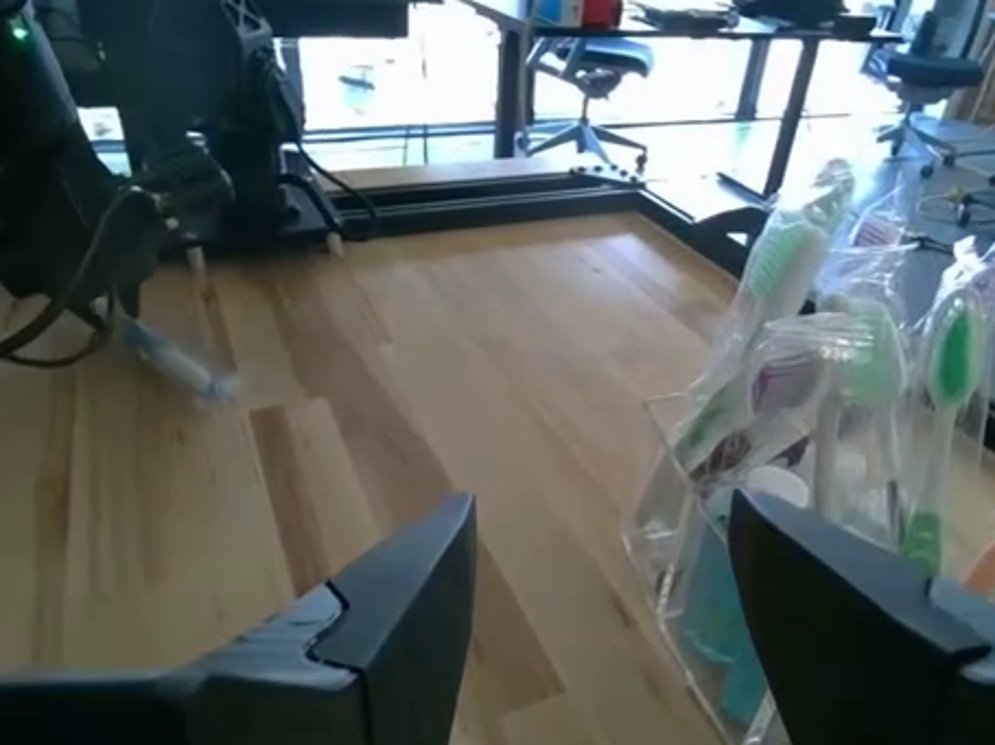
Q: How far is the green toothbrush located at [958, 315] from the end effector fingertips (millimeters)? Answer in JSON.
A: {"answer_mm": 139}
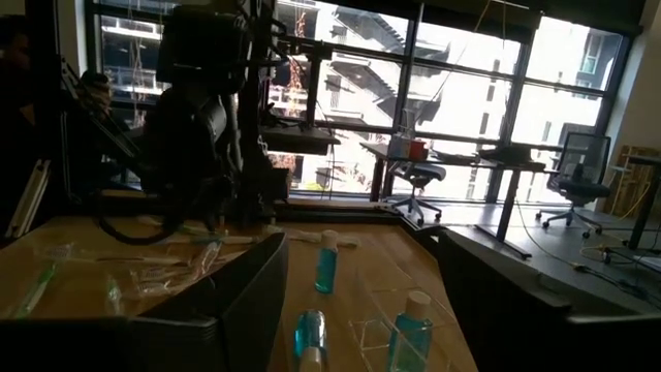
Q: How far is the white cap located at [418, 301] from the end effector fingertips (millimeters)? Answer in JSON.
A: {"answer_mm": 249}
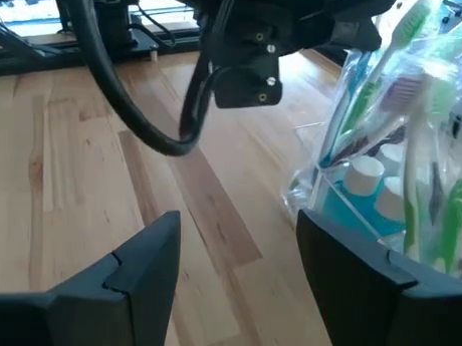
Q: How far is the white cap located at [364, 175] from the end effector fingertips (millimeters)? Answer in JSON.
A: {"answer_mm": 148}
